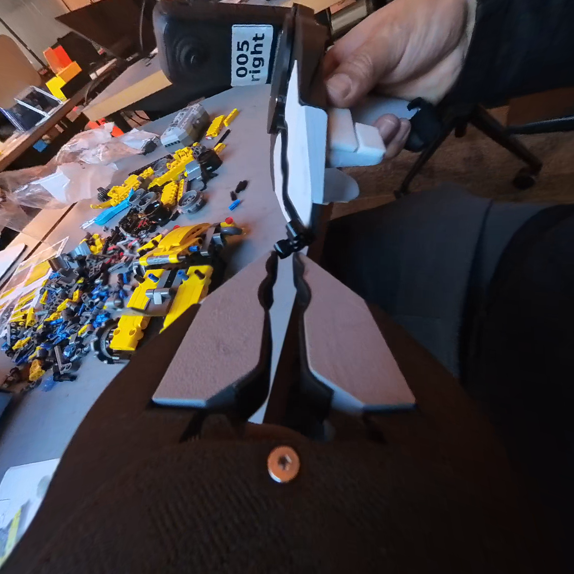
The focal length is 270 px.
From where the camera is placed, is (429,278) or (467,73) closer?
(467,73)

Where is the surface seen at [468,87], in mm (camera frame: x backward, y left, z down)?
(-199, -139, -153)

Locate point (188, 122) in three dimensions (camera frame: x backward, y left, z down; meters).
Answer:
(-0.448, 0.171, -0.284)

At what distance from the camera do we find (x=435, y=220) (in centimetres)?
29.5

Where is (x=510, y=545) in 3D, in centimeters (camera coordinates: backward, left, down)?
(-4.3, -3.5, 4.0)

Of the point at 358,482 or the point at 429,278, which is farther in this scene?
the point at 429,278

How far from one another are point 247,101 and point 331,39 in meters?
0.206

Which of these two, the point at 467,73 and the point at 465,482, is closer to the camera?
the point at 465,482

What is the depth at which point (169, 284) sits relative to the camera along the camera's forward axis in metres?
0.230

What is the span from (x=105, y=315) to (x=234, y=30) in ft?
0.943

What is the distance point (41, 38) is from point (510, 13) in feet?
25.849

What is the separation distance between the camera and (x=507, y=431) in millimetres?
149

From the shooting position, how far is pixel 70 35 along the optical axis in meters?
3.037

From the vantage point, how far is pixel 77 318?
0.302 metres

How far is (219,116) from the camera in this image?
49.7 cm

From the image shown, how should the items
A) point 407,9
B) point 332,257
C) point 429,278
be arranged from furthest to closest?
point 332,257, point 429,278, point 407,9

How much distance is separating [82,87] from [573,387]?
2.519 metres

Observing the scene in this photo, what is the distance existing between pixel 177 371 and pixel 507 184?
120.6 centimetres

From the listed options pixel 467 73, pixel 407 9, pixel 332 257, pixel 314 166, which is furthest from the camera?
pixel 332 257

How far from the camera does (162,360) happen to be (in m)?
0.075

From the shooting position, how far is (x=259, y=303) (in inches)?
3.77

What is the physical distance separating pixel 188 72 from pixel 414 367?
0.231m

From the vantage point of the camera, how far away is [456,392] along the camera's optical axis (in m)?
0.068
